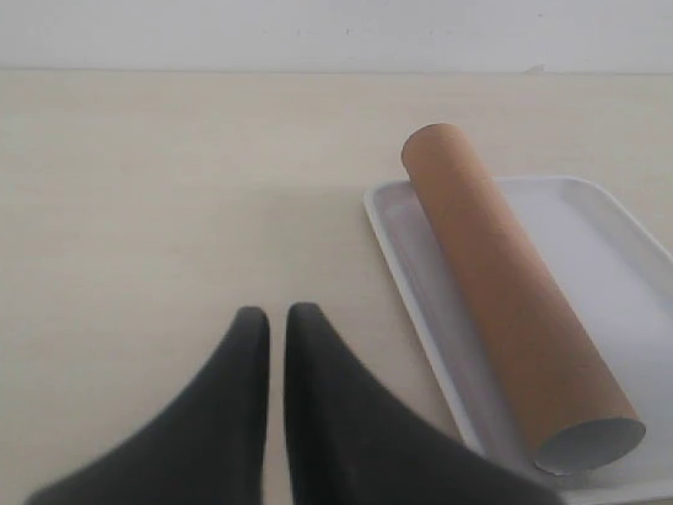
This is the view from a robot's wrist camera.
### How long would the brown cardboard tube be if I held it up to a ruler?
0.245 m

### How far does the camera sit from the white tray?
0.414 m

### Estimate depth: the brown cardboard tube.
0.264 m

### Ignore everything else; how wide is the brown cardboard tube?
0.048 m

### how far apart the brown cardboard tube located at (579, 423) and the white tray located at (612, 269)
0.186 m

